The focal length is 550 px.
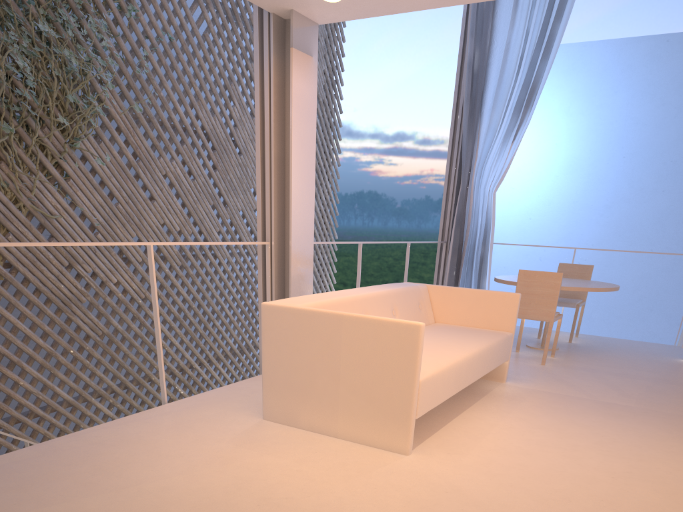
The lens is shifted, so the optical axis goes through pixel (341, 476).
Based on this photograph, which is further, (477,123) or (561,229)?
(561,229)

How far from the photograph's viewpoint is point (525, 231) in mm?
8873

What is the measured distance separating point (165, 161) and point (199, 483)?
9.97 ft

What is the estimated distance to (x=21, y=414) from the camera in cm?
305

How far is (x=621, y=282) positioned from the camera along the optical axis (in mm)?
8440

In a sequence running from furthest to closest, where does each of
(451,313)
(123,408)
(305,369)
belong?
(123,408) > (451,313) > (305,369)

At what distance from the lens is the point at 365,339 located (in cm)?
142

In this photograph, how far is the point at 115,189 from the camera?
3.13m

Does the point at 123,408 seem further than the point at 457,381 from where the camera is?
Yes

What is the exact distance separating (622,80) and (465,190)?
21.4ft

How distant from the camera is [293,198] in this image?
76.8 inches

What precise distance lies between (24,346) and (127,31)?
182 cm

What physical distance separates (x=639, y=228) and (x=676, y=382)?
720cm

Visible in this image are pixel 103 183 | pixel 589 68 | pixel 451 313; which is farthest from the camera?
pixel 589 68

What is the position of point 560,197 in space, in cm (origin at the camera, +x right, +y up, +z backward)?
(338, 432, -847)

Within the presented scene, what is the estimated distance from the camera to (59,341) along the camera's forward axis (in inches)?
118

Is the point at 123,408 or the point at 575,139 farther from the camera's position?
the point at 575,139

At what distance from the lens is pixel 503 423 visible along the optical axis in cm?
176

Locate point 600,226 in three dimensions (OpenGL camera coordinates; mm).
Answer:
(3935, 3802, -8333)

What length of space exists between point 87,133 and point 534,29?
96.3 inches

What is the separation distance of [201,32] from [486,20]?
3.22m

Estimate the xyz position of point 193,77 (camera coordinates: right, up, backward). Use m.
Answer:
(-0.96, 2.60, -3.57)

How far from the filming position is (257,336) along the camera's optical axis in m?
4.90
